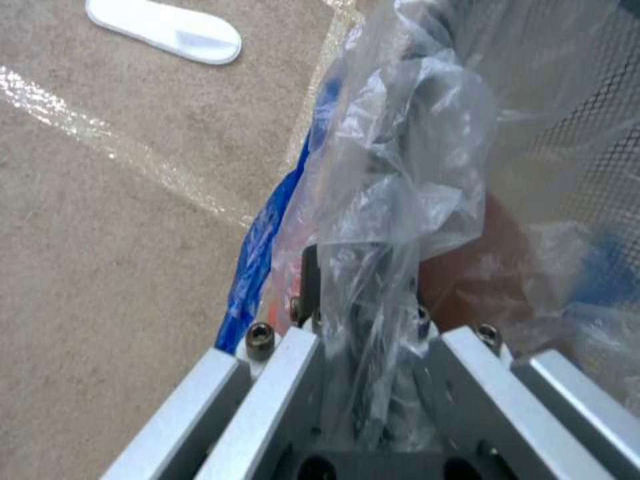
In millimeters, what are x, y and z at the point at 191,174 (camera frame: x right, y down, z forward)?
(-215, -81, 537)

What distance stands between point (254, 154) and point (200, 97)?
13.2 centimetres

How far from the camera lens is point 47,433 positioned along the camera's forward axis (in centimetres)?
36.6

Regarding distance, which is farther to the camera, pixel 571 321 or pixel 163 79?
pixel 163 79

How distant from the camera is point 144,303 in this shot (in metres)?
0.446

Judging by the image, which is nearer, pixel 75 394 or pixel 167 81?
pixel 75 394

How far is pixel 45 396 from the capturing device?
37.7 centimetres

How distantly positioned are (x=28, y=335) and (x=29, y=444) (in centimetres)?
9.6

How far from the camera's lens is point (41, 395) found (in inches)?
14.82

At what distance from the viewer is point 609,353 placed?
0.613 ft

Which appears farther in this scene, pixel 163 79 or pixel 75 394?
pixel 163 79

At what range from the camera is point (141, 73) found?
578 millimetres

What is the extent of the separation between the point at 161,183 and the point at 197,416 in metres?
0.510

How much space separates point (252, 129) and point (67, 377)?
1.310ft

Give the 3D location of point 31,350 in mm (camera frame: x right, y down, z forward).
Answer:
(-352, 101, 389)

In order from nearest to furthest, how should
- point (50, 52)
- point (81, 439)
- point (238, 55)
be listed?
point (81, 439) < point (50, 52) < point (238, 55)

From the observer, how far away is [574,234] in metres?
0.195

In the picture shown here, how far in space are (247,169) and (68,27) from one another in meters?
0.365

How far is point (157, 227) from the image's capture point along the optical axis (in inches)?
19.27

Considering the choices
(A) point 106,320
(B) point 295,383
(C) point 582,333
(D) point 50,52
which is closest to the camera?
(B) point 295,383

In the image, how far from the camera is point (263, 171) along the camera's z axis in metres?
0.585

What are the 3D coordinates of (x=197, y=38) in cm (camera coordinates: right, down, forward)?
(-24.7, -29.9, 64.0)

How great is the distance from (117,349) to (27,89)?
1.162ft
